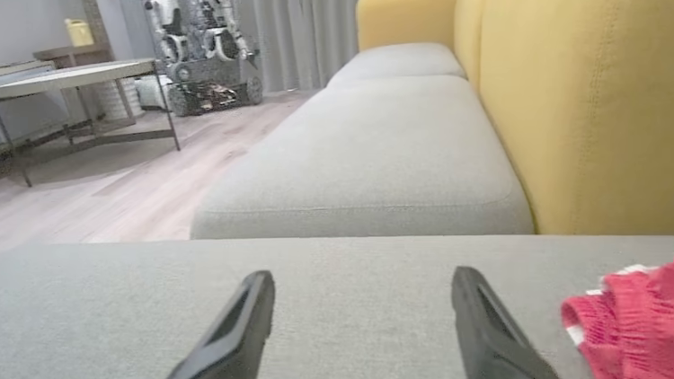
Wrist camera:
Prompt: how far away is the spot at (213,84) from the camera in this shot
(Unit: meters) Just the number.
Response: 3.538

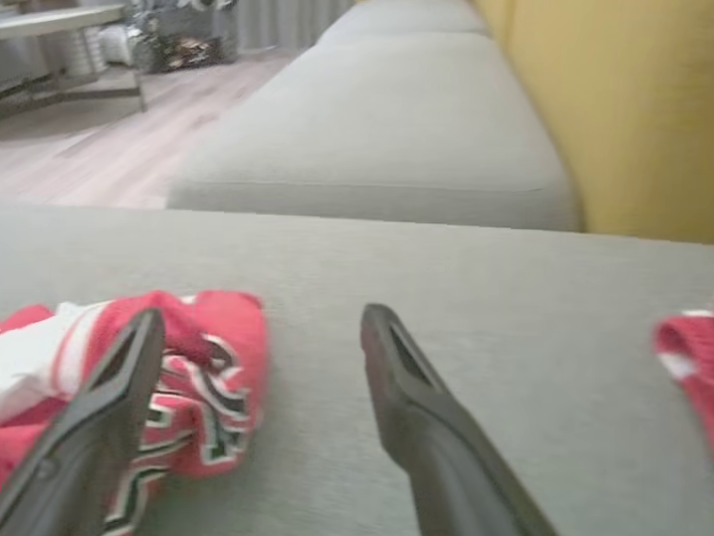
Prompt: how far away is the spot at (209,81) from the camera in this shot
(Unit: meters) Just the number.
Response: 2.839

